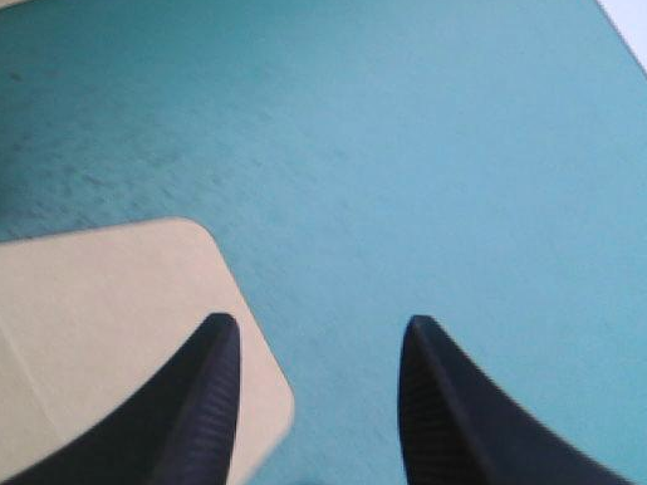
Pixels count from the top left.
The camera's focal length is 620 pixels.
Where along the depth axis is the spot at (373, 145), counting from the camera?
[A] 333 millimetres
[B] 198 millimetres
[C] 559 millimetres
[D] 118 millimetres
[A] 333 millimetres
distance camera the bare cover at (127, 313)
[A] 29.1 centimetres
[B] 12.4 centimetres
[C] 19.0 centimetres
[A] 29.1 centimetres
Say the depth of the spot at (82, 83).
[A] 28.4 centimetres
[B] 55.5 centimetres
[A] 28.4 centimetres
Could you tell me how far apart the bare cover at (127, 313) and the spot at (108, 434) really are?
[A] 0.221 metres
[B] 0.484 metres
[A] 0.221 metres
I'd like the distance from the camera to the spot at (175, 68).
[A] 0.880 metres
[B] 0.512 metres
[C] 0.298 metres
[C] 0.298 metres
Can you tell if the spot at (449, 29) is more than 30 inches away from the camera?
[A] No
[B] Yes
[A] No
